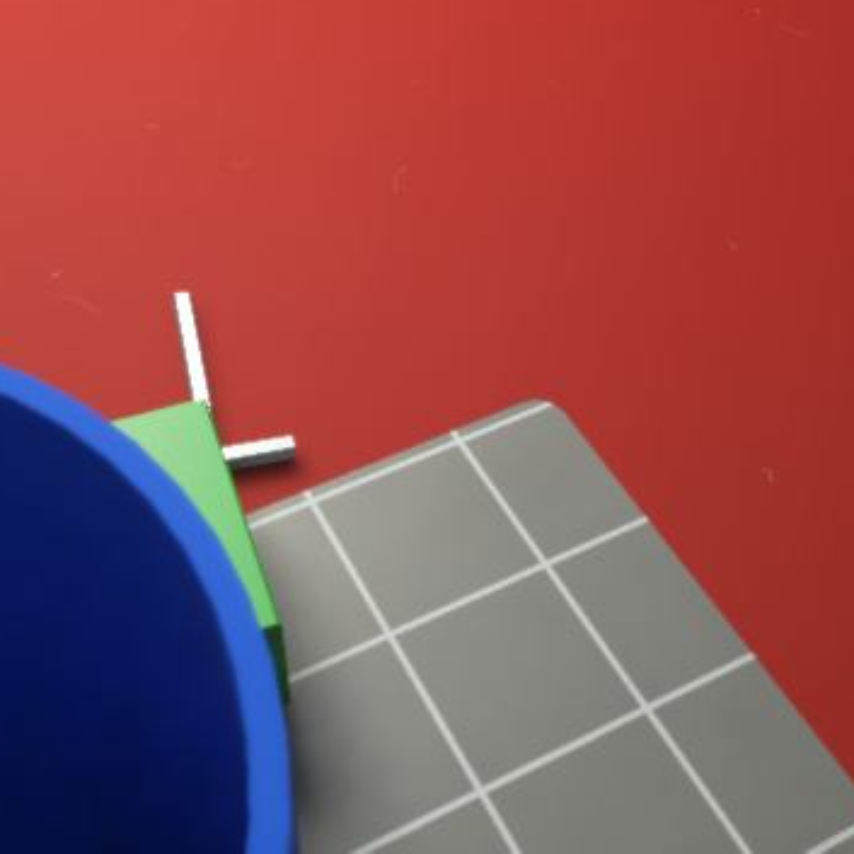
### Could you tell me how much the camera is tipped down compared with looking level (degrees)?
51 degrees

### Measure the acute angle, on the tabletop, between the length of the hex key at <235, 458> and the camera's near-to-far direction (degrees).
17 degrees

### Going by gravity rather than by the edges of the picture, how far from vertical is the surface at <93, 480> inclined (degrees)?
0 degrees

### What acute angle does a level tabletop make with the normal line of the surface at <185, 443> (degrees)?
90 degrees

